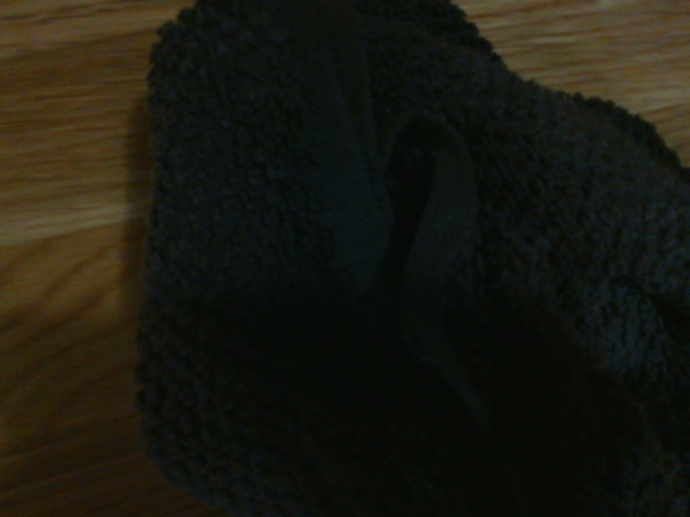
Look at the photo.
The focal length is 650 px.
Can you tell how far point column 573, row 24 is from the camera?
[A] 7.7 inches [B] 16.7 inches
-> [A]
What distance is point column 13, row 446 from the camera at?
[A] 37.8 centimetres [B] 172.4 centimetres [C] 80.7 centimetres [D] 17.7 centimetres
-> [D]
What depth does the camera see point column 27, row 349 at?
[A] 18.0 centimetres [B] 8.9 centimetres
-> [A]
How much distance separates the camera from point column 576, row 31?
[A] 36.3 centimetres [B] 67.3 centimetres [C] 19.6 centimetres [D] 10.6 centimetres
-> [C]
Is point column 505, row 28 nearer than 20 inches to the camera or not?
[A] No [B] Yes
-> [B]
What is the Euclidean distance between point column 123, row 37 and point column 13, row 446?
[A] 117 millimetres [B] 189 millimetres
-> [A]
